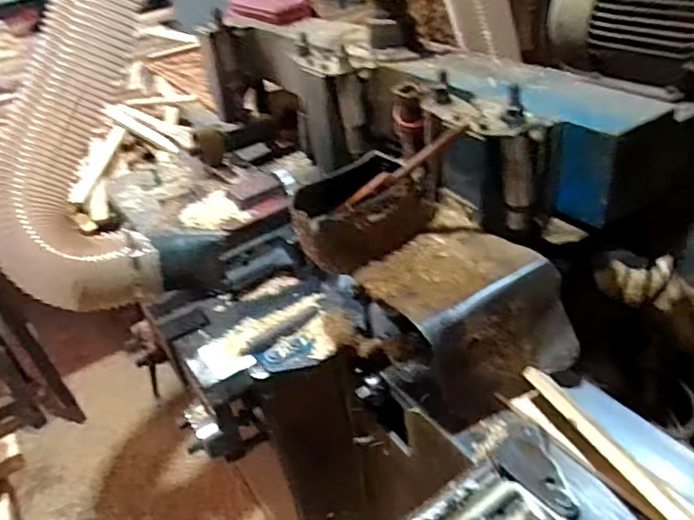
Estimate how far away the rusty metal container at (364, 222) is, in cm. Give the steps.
Endpoints: (300, 244), (414, 184)
Actual span ≈ 18.8 cm
Span in the image = sqrt((414 - 300)^2 + (244 - 184)^2) = 129 px
Focal length ≈ 560 px
Distance = focal length * actual span / span in the image = 560 * 18.8 / 129 = 81.6 cm
